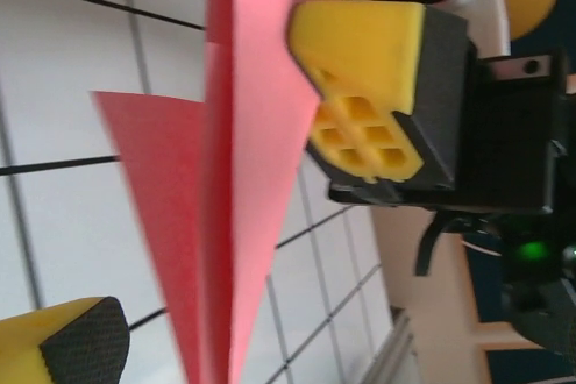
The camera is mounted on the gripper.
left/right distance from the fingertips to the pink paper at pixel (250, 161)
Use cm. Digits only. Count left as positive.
2.4
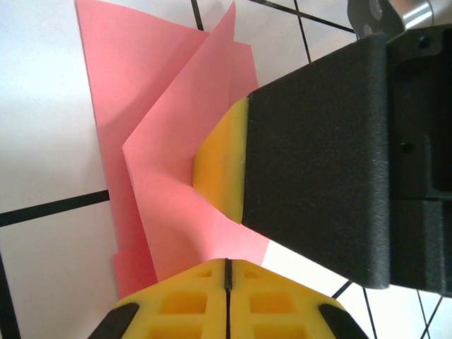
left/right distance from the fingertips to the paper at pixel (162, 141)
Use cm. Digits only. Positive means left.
2.8
